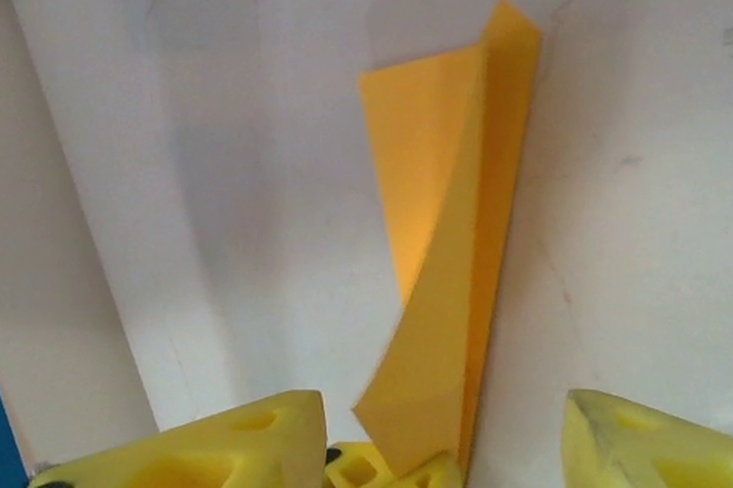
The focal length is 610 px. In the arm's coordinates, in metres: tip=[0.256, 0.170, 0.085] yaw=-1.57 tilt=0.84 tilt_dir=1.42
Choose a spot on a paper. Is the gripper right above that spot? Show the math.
Paper: pixel (447, 113)
Where the gripper would land: (684, 274)
Offset right in the picture ≈ -0.079 m
Offset up in the picture ≈ 0.026 m
Picture right, in the arm's axes = (cos(yaw), sin(yaw)) = (cos(-1.57), sin(-1.57)) = (0.001, -1.000)
Picture up, in the arm's axes = (-sin(yaw), cos(yaw)) = (1.000, 0.001)
Move = offset right · picture right + offset up · picture up = -0.079 · (0.001, -1.000) + 0.026 · (1.000, 0.001) = (0.026, 0.079) m
Goal = tip + move = (0.256, 0.170) + (0.026, 0.079) = (0.282, 0.249) m
Length of the move = √(0.026² + 0.079²) = 0.083 m
Lined up (within 0.02 m)? 0.083 ≥ 0.02, so no
